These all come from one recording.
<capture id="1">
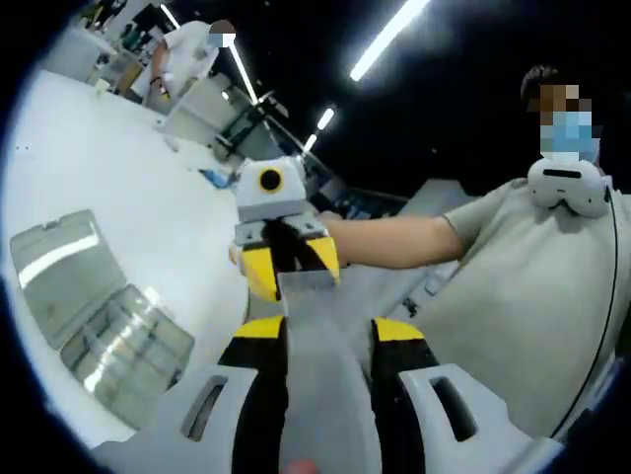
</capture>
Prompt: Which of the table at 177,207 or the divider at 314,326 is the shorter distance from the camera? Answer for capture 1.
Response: The divider.

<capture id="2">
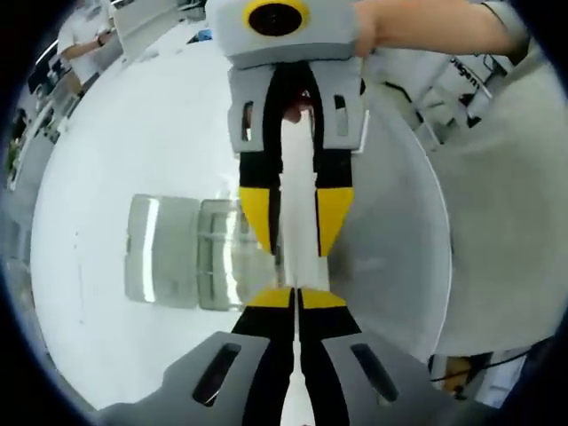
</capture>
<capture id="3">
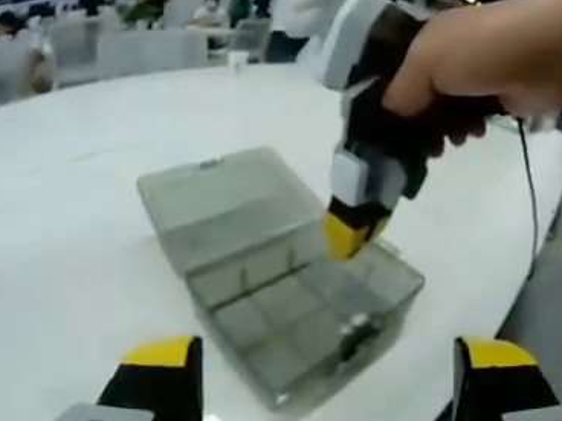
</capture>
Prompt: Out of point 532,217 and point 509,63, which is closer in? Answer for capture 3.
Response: Point 509,63.

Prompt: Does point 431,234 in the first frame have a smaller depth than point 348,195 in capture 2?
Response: No.

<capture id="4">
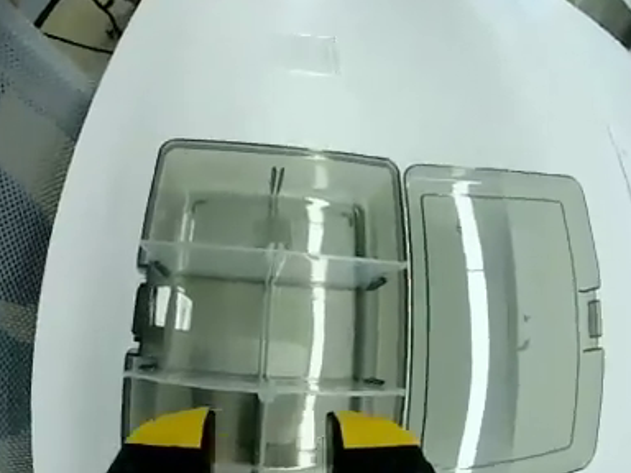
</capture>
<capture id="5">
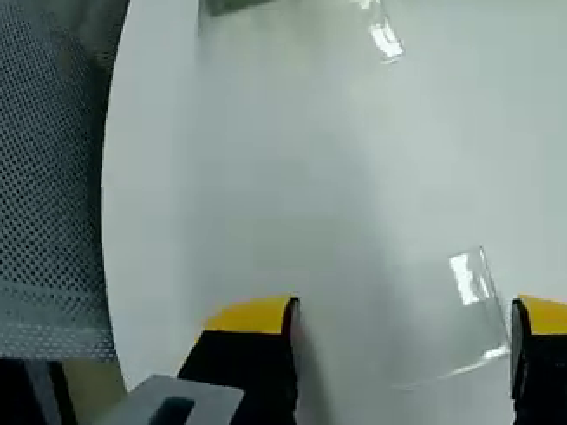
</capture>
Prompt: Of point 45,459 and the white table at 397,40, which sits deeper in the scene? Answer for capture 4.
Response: The white table at 397,40.

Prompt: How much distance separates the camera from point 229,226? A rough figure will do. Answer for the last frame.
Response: 168mm.

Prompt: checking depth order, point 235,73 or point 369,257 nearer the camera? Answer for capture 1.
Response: Point 369,257.

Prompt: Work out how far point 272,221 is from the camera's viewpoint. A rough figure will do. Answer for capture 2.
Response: 119mm.

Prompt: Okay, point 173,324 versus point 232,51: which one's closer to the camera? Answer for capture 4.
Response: Point 173,324.

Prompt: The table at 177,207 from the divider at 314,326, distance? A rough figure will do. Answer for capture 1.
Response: 590mm.

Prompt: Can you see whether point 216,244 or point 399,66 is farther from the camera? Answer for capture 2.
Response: Point 399,66.

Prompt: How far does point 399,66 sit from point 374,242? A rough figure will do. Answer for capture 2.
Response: 2382mm.

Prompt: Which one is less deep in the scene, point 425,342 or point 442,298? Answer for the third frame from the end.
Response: Point 425,342.

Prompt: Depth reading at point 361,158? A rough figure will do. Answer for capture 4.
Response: 168mm.

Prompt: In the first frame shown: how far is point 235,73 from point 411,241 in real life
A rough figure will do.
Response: 5698mm.

